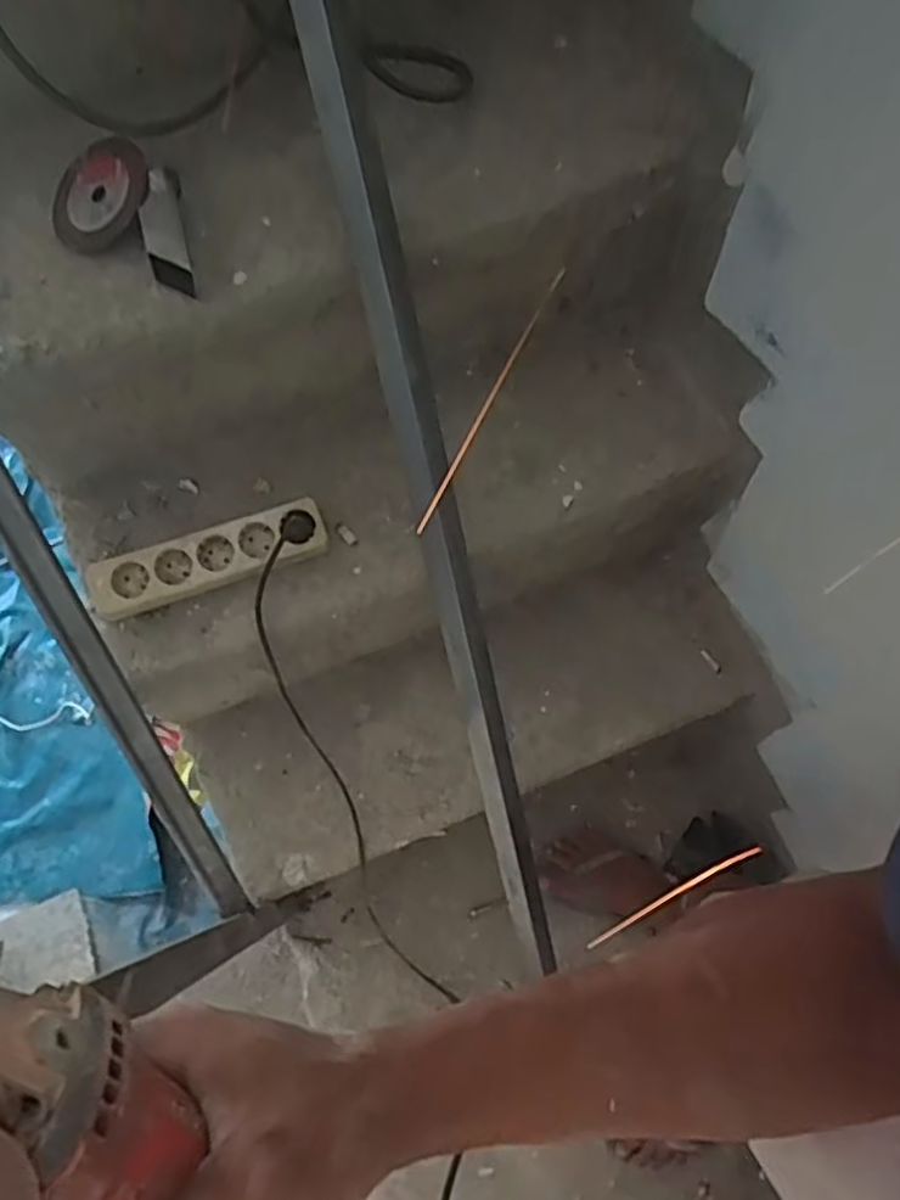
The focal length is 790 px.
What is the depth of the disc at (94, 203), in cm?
68.4
